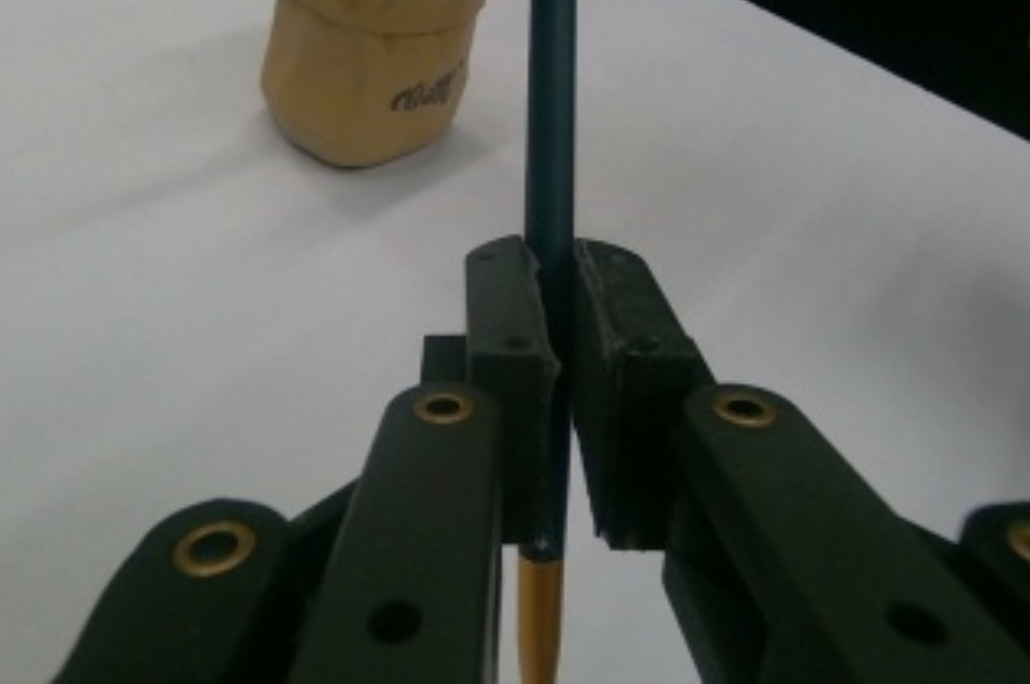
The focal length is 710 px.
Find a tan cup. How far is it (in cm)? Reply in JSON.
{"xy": [373, 53], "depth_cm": 25.1}
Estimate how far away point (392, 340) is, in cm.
23.4
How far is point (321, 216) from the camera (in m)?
0.266
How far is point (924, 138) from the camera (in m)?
0.417
